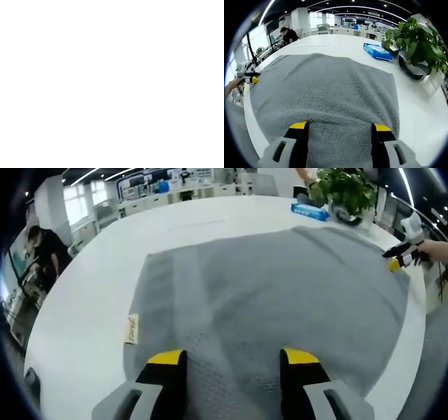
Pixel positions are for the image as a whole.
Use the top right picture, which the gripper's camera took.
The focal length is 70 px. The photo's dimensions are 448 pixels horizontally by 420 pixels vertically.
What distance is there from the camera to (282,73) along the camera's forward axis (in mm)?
220

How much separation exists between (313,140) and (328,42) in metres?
0.585

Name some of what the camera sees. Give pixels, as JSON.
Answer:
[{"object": "white round table", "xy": [420, 115]}]

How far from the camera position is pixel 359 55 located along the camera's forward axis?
0.987ft

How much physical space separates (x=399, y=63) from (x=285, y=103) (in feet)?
1.449

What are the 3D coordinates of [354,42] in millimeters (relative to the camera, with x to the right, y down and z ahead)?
(118, -356, 479)

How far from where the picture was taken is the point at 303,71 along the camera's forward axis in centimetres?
22.0

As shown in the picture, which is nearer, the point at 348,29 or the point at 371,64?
the point at 371,64

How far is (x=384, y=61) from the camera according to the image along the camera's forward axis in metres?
0.280

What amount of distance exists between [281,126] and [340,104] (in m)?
0.124

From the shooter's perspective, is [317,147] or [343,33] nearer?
[317,147]

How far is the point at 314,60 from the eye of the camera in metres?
0.268

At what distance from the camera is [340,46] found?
1.279ft

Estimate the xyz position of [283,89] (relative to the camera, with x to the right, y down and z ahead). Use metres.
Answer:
(-0.159, 0.003, 0.166)

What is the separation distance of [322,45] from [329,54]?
176mm

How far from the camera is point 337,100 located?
145 mm

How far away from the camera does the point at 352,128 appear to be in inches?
3.94

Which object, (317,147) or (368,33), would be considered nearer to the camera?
(317,147)
